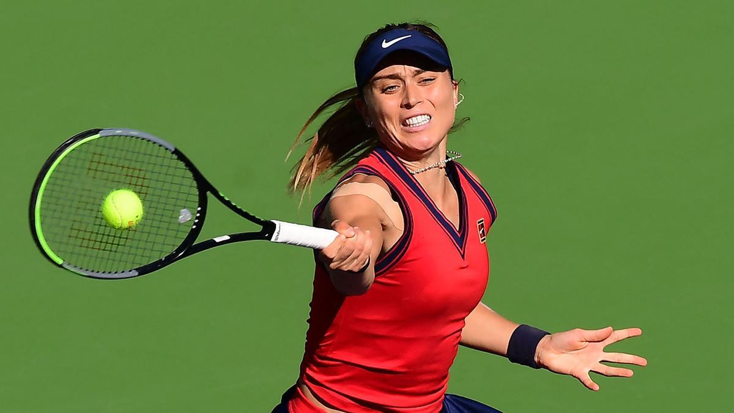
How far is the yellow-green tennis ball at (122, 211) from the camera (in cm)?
1446.1
